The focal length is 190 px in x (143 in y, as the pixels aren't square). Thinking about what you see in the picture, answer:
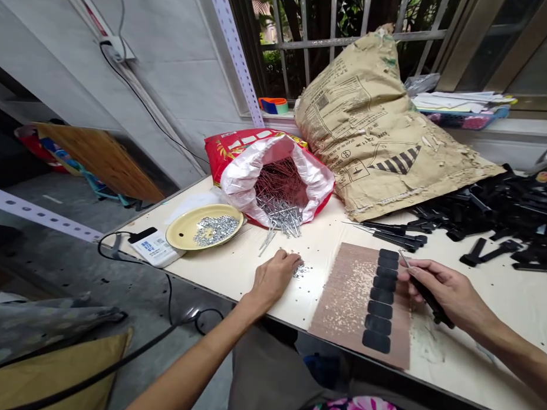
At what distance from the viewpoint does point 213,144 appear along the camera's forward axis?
0.710 meters

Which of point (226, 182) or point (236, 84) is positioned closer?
point (226, 182)

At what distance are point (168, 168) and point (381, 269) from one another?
1424mm

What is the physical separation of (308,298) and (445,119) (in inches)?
30.27

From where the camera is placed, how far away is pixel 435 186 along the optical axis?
0.393 meters

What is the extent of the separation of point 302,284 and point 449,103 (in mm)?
800

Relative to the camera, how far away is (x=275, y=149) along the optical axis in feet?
1.541

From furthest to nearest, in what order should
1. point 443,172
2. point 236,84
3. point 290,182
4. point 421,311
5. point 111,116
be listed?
point 111,116 → point 236,84 → point 290,182 → point 443,172 → point 421,311

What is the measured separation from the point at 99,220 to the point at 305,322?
6.136 ft

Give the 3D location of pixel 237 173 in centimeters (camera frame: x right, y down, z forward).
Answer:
(-7.3, -8.9, 41.1)

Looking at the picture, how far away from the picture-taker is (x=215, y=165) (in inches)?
23.93

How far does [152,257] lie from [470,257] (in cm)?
68.0

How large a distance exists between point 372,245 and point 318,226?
0.145 m

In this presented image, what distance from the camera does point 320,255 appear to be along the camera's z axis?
0.411 meters

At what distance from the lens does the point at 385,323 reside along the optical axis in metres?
0.271

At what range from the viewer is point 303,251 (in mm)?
427

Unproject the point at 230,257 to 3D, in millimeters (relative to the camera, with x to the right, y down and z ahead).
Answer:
(-94, 162, 455)

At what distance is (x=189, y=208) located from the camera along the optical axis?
0.620 m

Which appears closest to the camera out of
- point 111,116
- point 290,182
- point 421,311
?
point 421,311

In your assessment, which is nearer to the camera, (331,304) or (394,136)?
(331,304)

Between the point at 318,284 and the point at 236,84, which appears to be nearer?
the point at 318,284

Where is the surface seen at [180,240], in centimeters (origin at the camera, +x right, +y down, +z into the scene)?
(-21.6, 11.3, 49.4)

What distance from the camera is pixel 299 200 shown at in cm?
56.2
